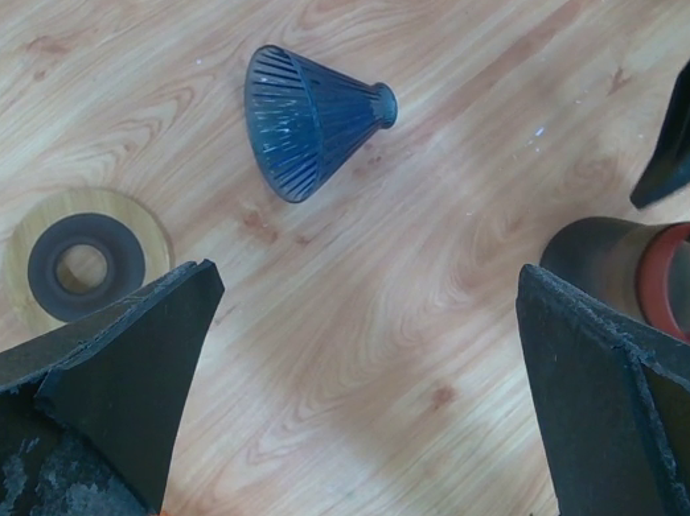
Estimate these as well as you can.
| the small dark blue ribbed cone L/R | Left |
| left or right the tape roll @ (93,218) | Left |
